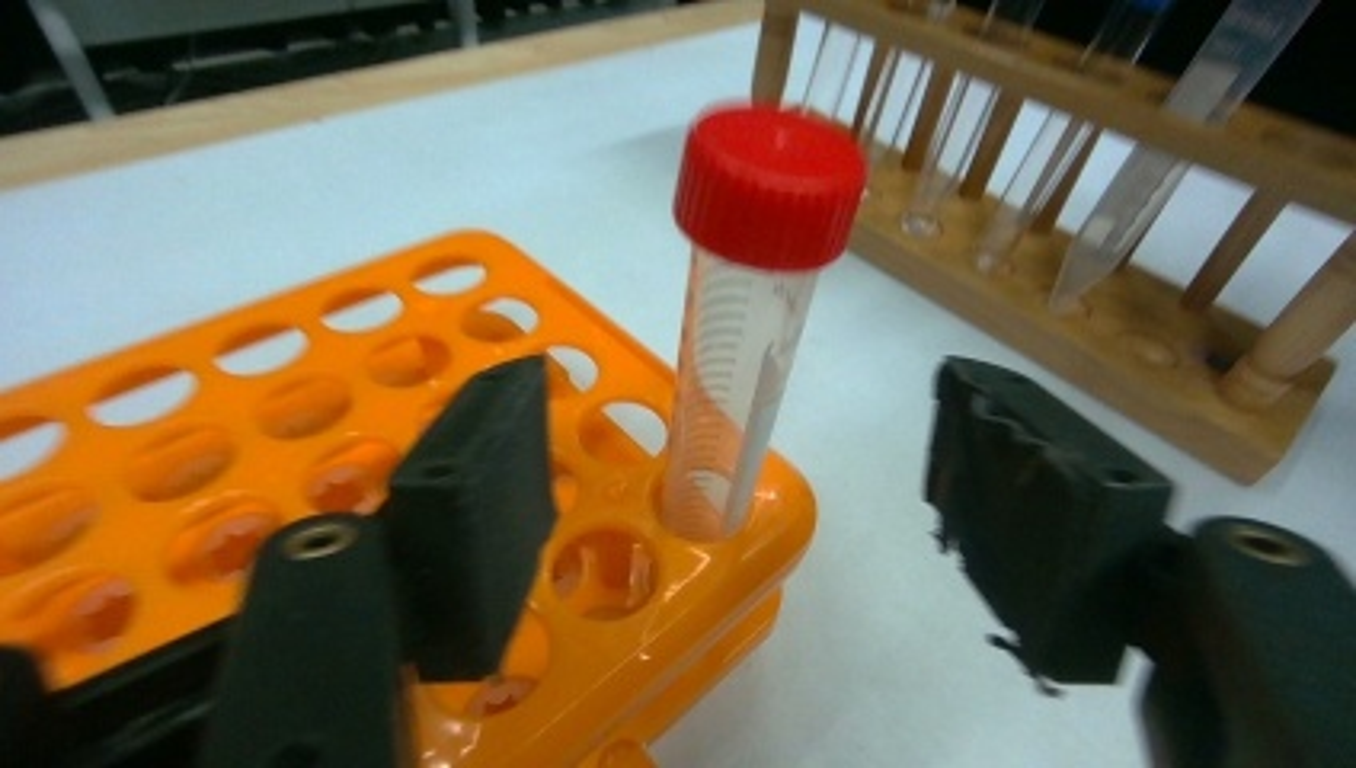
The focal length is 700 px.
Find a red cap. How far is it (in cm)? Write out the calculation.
Position in the image: (775, 168)
Opposite edges: (683, 167), (854, 209)
Size in the image = sqrt((854 - 683)^2 + (209 - 167)^2) = 176 px
True size ≈ 2.0 cm
Depth = focal length * true size / size in the image = 700 * 2.0 / 176 = 8.0 cm
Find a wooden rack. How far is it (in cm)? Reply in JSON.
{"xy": [1216, 379], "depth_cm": 22.0}
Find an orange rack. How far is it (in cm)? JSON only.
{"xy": [241, 424], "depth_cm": 13.3}
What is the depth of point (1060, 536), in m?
0.071
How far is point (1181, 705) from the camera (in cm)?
6.2
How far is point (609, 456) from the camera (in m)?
0.141
